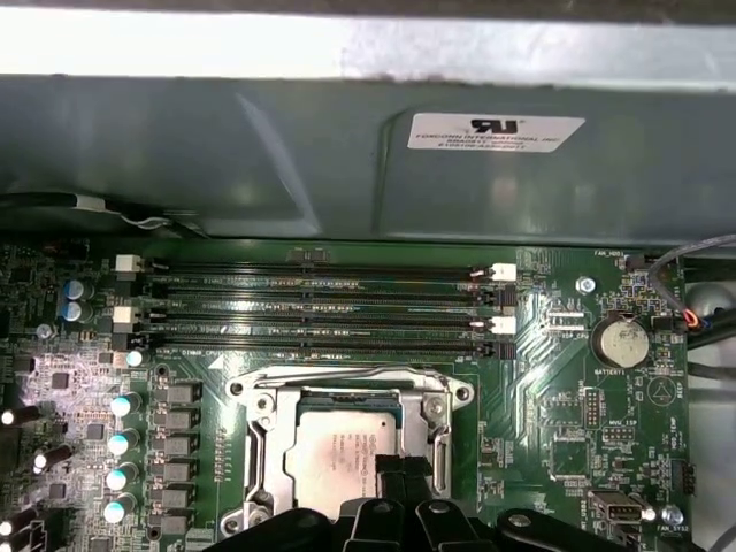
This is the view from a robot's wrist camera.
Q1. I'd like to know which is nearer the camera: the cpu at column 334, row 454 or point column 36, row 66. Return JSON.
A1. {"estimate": "point column 36, row 66"}

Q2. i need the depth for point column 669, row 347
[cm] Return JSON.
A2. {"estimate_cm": 19.2}

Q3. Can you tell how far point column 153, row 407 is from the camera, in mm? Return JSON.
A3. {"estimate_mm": 189}

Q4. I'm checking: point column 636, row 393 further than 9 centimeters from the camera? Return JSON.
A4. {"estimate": true}

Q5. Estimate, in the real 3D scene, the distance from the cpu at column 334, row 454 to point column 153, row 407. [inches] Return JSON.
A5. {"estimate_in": 3.1}

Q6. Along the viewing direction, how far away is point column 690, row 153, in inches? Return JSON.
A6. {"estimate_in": 3.7}

